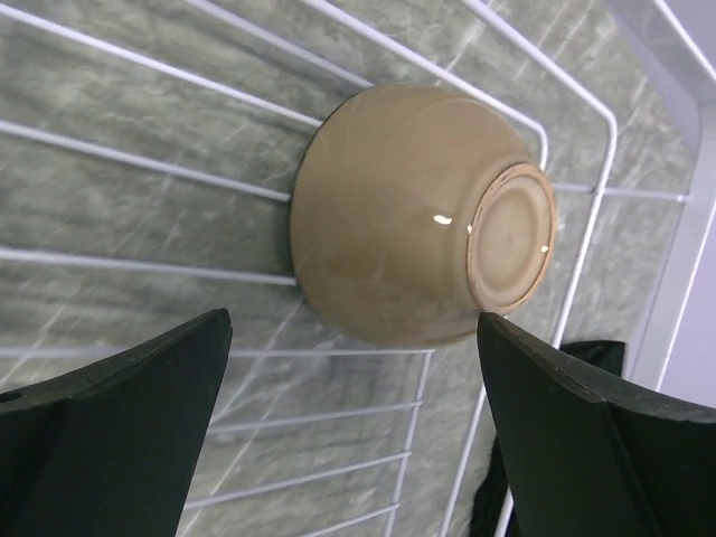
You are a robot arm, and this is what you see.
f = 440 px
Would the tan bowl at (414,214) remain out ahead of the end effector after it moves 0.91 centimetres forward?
yes
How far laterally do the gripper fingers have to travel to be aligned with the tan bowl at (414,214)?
right 2.0 centimetres
